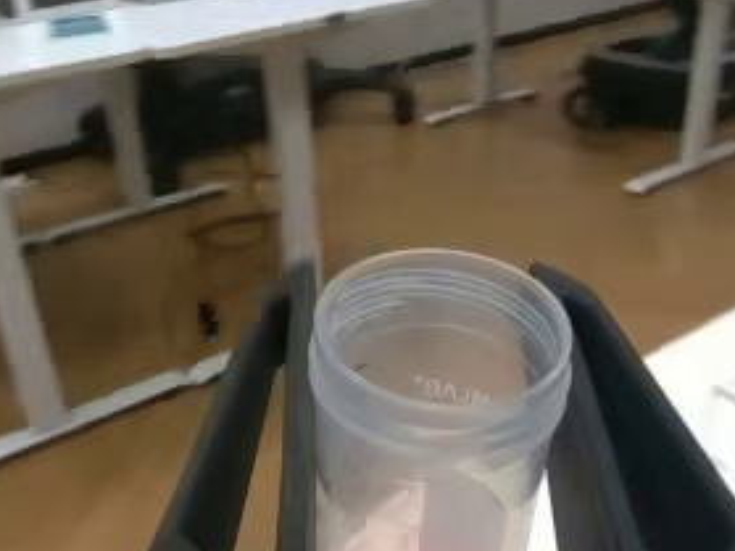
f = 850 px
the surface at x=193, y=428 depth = 1.7 m
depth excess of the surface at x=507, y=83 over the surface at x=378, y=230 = 1.2 m
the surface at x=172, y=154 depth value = 2.8 m
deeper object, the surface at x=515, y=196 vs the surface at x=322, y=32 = the surface at x=515, y=196
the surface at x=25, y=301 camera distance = 1.5 m
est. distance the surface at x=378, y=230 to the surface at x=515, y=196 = 0.5 m
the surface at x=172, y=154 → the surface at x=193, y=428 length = 1.4 m
